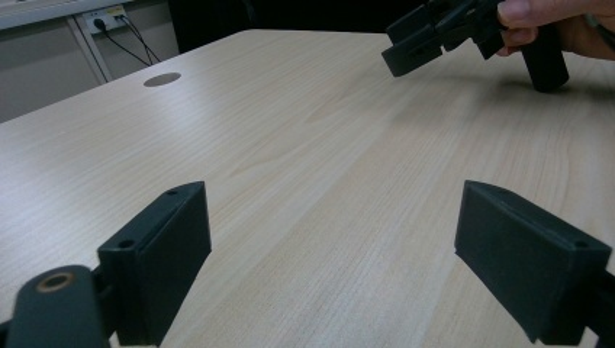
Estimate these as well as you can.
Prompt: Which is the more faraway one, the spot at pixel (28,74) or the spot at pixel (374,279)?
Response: spot at pixel (28,74)

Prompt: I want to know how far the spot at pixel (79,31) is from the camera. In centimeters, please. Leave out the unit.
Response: 128.9

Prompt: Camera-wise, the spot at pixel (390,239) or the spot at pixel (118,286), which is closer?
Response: spot at pixel (118,286)

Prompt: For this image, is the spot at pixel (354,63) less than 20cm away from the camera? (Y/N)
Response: N.

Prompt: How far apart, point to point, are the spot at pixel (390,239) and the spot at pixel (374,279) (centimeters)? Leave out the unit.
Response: 2.5

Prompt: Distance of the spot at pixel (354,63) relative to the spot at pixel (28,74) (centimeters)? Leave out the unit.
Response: 144.0

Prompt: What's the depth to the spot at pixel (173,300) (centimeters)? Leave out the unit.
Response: 7.7

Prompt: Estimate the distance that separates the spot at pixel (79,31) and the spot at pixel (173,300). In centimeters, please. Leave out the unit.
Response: 163.9

